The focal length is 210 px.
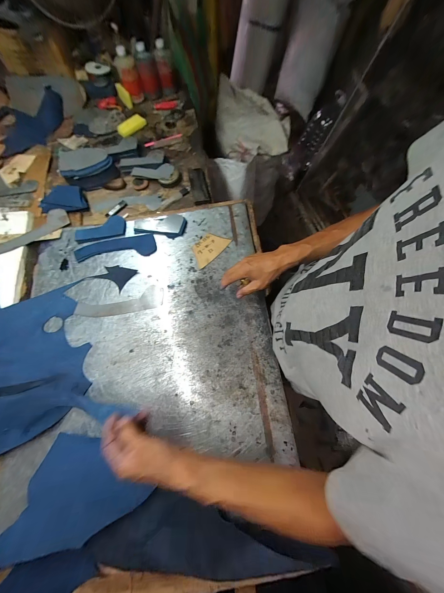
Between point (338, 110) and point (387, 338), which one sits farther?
point (338, 110)

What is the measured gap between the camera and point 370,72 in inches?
42.43

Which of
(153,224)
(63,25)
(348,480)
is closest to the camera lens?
(348,480)

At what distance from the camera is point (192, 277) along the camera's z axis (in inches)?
22.63

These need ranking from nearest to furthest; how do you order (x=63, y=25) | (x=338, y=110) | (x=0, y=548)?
(x=0, y=548) < (x=63, y=25) < (x=338, y=110)

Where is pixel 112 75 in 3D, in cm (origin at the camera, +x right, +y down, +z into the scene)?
(-42.5, -85.9, 80.6)

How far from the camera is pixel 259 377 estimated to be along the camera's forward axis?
488mm

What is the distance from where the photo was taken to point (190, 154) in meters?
0.790

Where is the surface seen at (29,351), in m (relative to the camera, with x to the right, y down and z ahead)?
(-0.470, 0.133, 0.505)

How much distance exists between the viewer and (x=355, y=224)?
0.403 m

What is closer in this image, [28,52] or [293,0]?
[28,52]

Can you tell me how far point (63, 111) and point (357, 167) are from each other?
1708 millimetres

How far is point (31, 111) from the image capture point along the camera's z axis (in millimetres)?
821

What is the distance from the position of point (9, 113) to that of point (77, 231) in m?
0.689

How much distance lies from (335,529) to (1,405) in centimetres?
56.8

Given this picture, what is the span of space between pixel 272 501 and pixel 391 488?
15.2 cm

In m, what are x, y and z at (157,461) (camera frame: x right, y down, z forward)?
(-0.088, 0.225, 0.284)

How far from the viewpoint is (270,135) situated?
1.019 meters

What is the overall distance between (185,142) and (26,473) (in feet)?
3.518

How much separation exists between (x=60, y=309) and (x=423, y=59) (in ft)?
6.550

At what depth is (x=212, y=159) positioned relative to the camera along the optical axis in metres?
0.910

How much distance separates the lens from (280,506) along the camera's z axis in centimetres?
27.1
